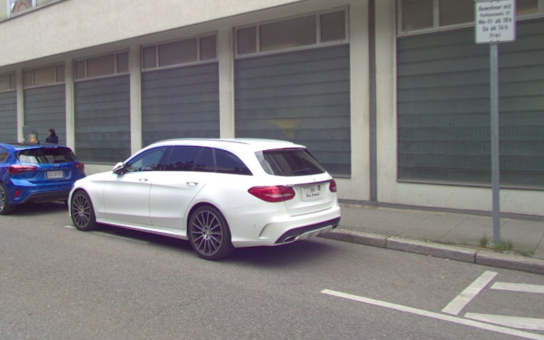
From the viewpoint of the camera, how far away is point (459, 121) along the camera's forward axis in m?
8.62

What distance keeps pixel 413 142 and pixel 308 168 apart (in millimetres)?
4095

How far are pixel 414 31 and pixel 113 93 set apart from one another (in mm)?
8778

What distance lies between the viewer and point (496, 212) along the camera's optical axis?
8.28 meters

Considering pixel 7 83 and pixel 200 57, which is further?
pixel 7 83

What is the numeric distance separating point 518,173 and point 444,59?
7.19 feet

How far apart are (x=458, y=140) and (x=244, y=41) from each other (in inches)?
210

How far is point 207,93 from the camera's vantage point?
11530mm

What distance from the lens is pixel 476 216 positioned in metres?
7.99

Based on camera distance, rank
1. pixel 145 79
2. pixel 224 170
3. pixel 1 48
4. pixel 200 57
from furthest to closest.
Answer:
pixel 1 48
pixel 145 79
pixel 200 57
pixel 224 170

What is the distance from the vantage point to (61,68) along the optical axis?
14980mm

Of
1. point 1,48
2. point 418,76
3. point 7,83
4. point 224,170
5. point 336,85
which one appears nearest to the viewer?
point 224,170

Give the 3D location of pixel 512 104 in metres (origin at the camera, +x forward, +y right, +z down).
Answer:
(8.11, 3.85, -1.06)

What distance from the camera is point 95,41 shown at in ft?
40.6

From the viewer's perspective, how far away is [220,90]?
36.6 ft

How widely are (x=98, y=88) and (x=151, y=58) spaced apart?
7.65ft

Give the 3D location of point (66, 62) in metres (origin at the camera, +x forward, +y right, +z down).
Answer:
(14.66, -6.90, -3.49)

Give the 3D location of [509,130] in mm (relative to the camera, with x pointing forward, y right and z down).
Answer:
(8183, 3819, -644)

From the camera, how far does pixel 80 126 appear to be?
1463 centimetres

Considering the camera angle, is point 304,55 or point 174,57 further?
point 174,57

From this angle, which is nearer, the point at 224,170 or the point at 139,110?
the point at 224,170

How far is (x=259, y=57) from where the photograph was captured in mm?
10600

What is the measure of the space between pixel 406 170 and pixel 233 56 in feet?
15.3
